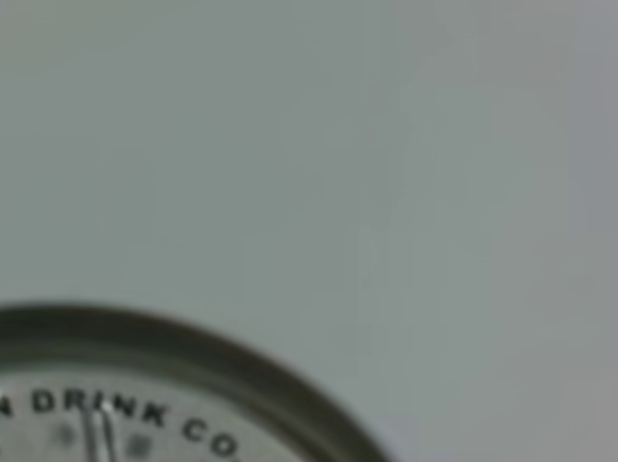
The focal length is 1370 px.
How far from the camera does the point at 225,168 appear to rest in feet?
0.868

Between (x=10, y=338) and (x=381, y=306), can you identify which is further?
(x=381, y=306)

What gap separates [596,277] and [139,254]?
8.6 cm

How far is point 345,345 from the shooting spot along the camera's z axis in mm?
240

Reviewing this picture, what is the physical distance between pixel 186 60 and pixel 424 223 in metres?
0.063

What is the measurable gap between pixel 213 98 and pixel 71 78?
0.096ft

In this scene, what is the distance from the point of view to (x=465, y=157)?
11.05 inches

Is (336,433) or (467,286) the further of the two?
(467,286)

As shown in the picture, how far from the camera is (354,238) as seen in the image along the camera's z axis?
258 mm

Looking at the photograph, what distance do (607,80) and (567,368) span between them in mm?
88

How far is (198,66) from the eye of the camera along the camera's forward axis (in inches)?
11.24

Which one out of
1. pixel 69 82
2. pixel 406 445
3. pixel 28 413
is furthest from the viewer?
pixel 69 82

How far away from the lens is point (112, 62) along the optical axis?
0.920 ft

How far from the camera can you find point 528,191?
277 millimetres

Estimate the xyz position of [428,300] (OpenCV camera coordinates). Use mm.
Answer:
(21, 12, 251)

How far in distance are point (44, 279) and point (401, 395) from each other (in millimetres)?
64

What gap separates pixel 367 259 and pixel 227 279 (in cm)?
2.7

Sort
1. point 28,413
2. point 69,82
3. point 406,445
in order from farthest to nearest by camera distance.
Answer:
point 69,82
point 406,445
point 28,413

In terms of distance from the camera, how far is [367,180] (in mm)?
271

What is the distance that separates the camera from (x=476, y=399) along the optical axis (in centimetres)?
23.7

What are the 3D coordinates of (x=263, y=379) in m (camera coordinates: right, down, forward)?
(-0.004, 0.012, 0.112)

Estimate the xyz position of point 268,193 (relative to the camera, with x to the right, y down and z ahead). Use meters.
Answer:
(-0.008, -0.007, 0.262)

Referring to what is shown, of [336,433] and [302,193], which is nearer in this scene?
[336,433]
